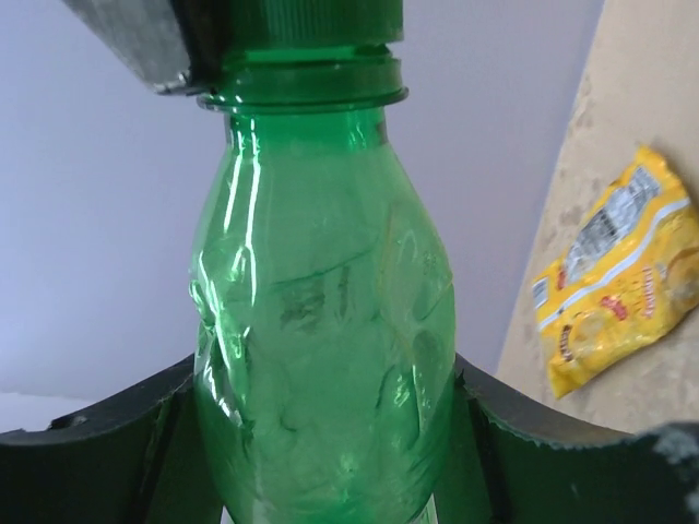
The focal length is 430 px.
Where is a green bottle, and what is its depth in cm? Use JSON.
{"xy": [321, 288], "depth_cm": 6.7}
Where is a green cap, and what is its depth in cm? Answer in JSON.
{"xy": [301, 55], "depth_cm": 6.3}
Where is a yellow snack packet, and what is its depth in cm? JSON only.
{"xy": [623, 286], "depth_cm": 40.9}
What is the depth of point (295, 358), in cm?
6.7
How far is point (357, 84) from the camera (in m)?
0.065
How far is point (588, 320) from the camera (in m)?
0.434
